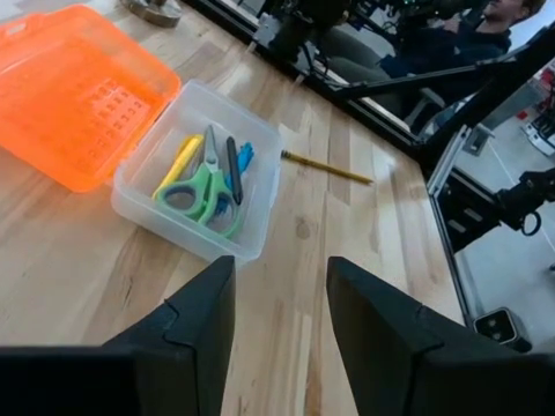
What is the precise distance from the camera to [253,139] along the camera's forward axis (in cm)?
45.8

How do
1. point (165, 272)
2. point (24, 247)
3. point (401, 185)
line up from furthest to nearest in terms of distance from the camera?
point (401, 185), point (165, 272), point (24, 247)

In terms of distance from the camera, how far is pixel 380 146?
0.740 meters

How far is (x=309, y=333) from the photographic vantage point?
330mm

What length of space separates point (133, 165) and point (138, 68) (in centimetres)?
16.9

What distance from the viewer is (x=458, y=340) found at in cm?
6.3

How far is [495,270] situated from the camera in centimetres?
269.5

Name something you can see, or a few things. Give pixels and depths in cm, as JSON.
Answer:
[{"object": "box", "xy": [198, 173], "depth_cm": 35.2}]

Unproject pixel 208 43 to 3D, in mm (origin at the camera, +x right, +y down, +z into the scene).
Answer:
(-115, -273, 614)

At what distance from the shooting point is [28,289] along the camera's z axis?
0.222 meters

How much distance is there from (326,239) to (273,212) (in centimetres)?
7.3

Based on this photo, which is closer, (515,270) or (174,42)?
(174,42)

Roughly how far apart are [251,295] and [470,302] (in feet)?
1.203

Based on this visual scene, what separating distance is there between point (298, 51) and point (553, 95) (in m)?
5.122

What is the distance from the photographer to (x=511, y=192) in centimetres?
82.4

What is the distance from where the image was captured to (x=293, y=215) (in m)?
0.432

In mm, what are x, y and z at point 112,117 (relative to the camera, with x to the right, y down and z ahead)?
(-163, -90, 359)

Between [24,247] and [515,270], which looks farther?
[515,270]
